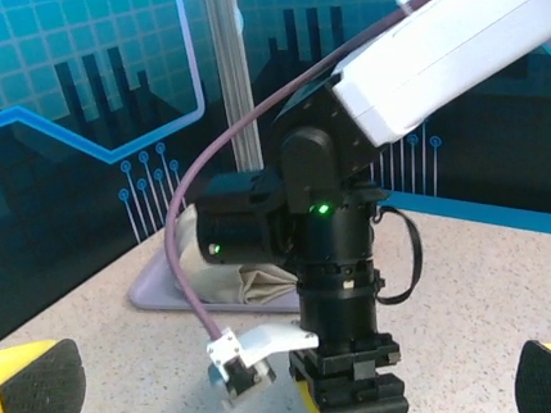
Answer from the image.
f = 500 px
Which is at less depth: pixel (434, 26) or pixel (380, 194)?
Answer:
pixel (434, 26)
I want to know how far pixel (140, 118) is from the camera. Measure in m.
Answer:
0.772 metres
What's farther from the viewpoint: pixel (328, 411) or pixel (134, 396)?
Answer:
pixel (134, 396)
